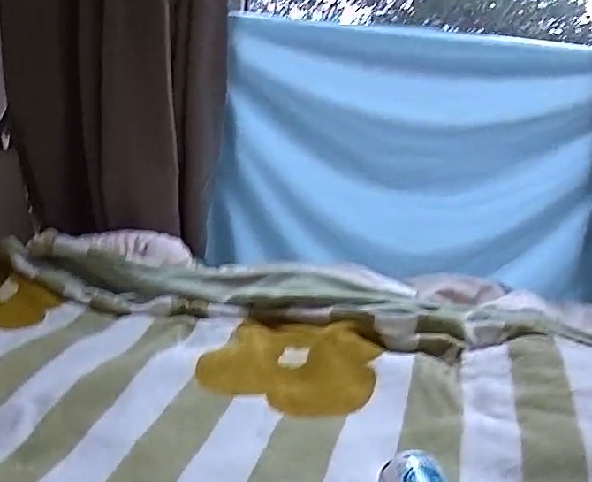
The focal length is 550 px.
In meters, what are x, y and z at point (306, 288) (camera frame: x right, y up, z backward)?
(0.016, -0.076, -0.869)

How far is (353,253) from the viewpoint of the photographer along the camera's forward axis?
1295 mm

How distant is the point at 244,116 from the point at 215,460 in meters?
0.95

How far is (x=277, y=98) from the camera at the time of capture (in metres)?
1.28

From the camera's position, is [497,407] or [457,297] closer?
[497,407]

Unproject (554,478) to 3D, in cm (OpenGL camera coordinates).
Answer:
(26.5, -22.6, -46.8)

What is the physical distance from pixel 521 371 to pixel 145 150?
34.28 inches

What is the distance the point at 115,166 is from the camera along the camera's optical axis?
1163 millimetres

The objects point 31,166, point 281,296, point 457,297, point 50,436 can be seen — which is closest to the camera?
point 50,436

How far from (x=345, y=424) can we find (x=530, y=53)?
0.96 m

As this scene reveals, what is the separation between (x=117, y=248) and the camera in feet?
3.23

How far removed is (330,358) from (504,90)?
791 millimetres

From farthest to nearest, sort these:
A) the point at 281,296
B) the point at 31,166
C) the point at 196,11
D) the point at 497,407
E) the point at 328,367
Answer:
the point at 31,166 > the point at 196,11 > the point at 281,296 > the point at 328,367 > the point at 497,407

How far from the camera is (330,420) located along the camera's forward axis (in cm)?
59.5

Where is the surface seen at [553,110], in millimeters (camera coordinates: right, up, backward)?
(567, 330, -1123)

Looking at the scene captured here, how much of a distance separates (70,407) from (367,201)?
84.8 cm

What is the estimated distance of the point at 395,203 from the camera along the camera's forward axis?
1251 mm

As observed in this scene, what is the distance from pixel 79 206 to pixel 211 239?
13.56 inches

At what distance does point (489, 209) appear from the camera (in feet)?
3.94

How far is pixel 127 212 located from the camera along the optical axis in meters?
1.19

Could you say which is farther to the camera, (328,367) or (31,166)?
(31,166)

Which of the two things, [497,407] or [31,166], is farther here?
[31,166]

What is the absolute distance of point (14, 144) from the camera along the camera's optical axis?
1.24 meters
